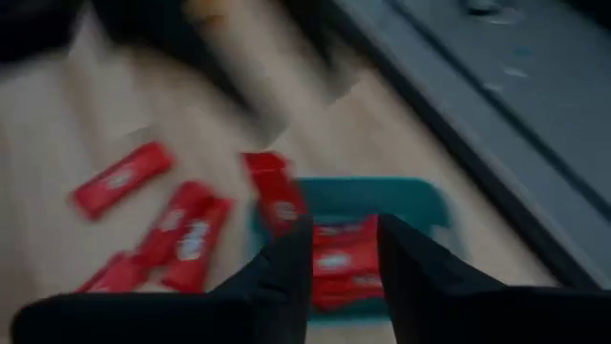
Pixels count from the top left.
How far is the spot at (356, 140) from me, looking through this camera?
~32.6 centimeters
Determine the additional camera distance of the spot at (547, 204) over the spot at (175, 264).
~96.0 centimeters
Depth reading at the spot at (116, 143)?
~31.0 centimeters
